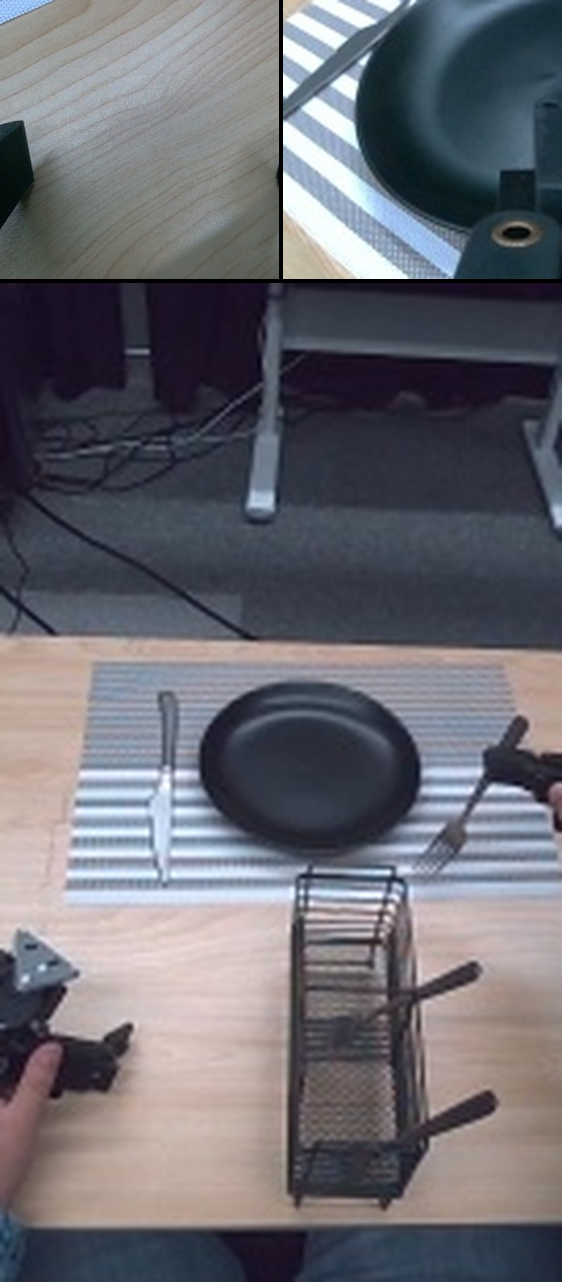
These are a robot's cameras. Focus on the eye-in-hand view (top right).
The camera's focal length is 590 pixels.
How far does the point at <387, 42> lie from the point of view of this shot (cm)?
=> 34.7 cm
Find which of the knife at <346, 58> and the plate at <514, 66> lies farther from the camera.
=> the knife
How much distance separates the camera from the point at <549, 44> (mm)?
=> 325 mm
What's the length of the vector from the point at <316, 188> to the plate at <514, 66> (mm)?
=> 124 mm
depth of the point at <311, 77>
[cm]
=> 39.0 cm
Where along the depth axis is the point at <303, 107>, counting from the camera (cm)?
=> 37.8 cm
